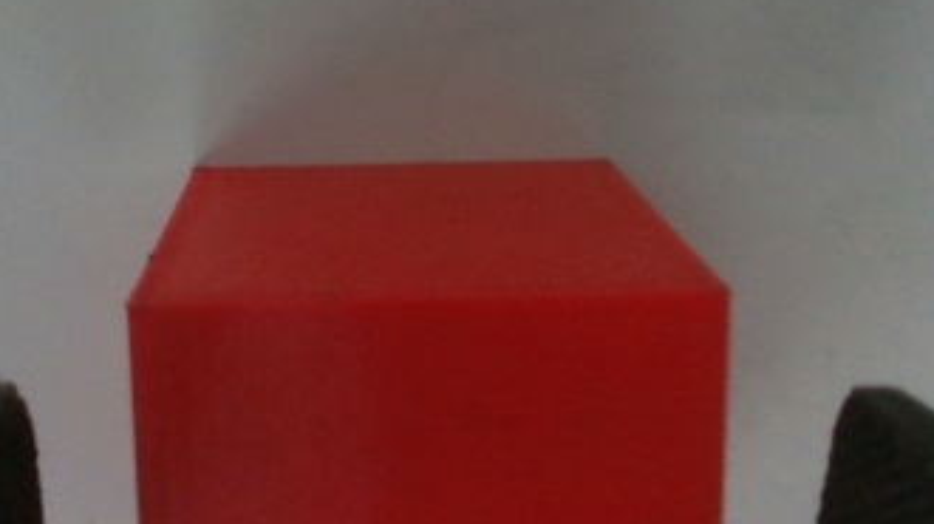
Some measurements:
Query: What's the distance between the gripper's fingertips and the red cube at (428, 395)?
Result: 0.014 m in a straight line.
